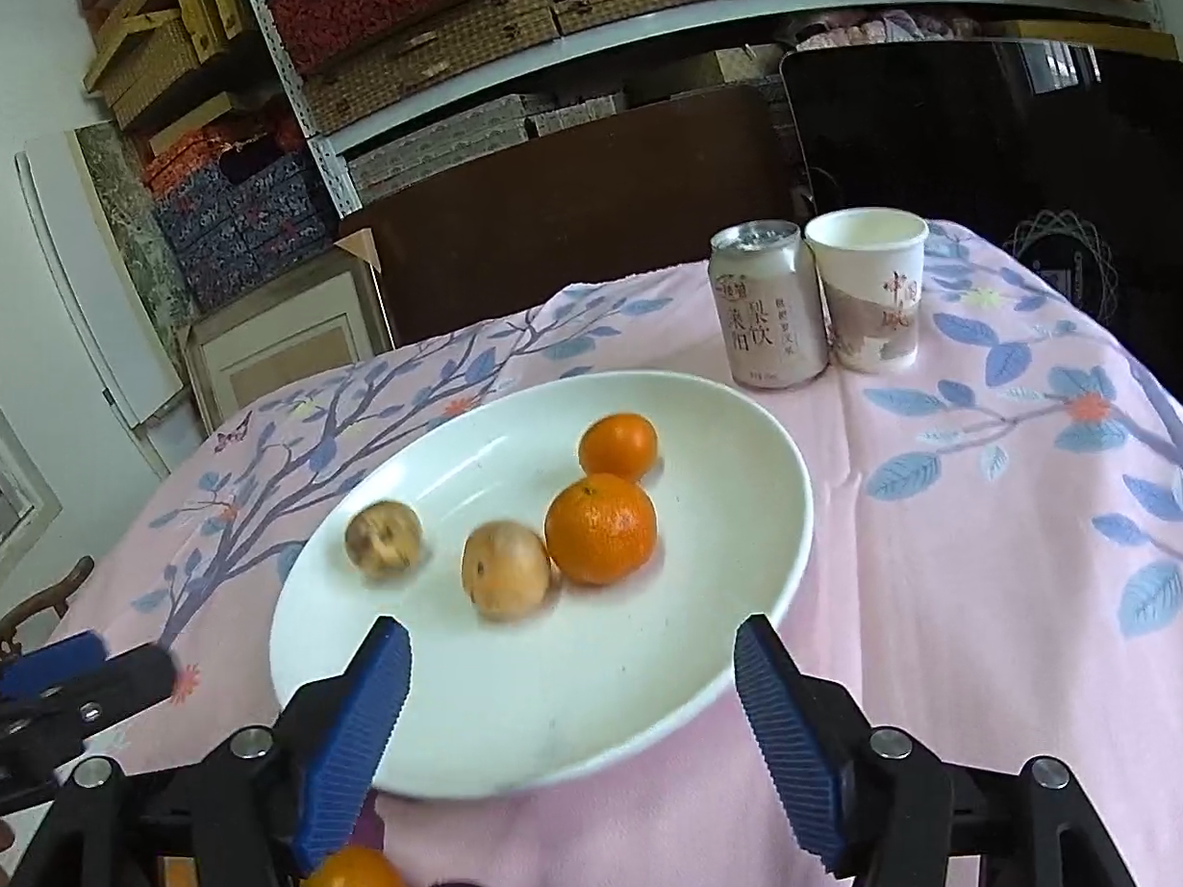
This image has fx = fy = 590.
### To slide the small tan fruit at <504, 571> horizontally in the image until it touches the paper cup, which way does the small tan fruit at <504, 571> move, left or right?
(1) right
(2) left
(1) right

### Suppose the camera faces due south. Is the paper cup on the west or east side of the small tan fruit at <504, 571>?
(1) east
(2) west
(2) west

